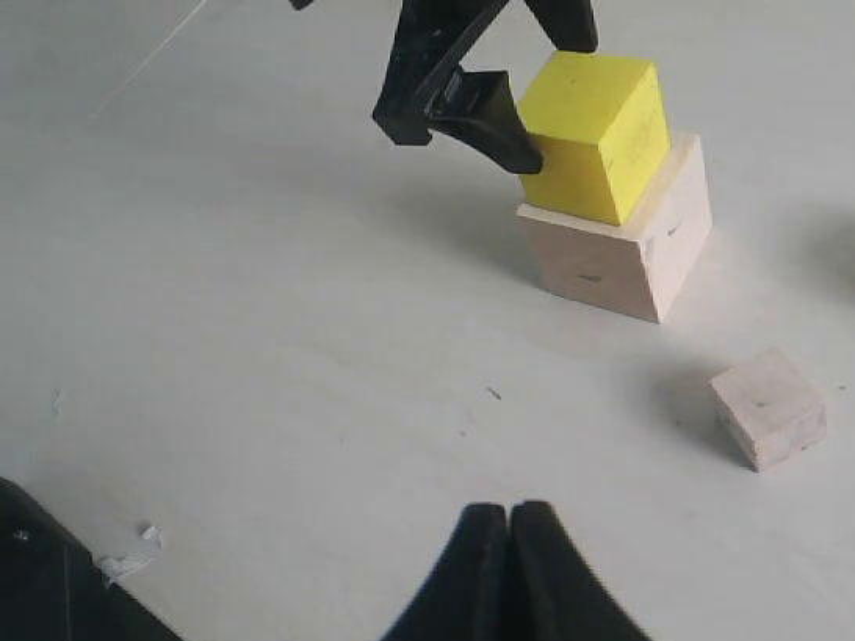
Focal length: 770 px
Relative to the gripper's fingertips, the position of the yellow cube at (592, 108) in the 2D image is higher.
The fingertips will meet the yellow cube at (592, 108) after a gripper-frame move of 4.9 centimeters right, 5.0 centimeters up and 30.2 centimeters forward.
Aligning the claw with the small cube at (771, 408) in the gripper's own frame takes 13.4 centimeters right and 8.7 centimeters down.
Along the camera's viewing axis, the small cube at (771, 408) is 37.8 centimeters out.
